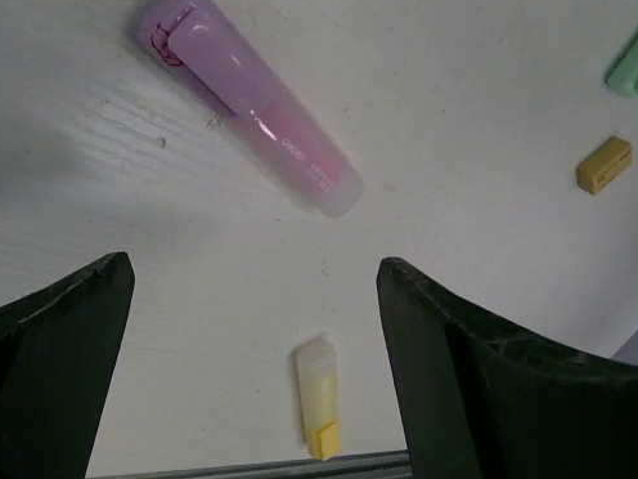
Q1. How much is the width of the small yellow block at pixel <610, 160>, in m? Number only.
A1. 0.022

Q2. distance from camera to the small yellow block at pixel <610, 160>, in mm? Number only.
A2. 312

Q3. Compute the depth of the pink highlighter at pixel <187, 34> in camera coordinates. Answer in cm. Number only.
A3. 14.3

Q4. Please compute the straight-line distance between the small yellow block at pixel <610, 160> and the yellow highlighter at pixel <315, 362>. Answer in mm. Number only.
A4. 222

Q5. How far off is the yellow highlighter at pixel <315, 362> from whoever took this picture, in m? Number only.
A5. 0.287

